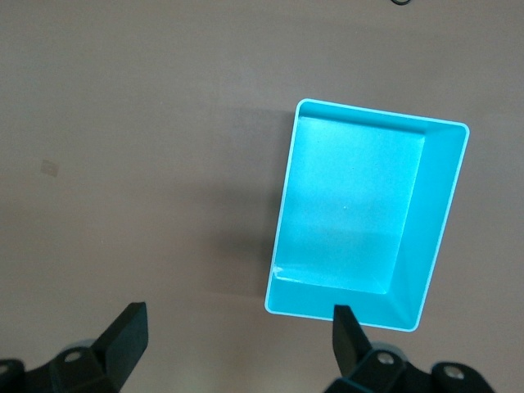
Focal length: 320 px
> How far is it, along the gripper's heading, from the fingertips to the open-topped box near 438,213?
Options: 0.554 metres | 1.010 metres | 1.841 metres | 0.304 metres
0.304 metres
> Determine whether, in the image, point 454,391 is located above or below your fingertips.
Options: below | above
below
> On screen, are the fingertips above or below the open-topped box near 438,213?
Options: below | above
below
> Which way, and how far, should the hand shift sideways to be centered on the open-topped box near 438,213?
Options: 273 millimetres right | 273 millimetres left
273 millimetres right
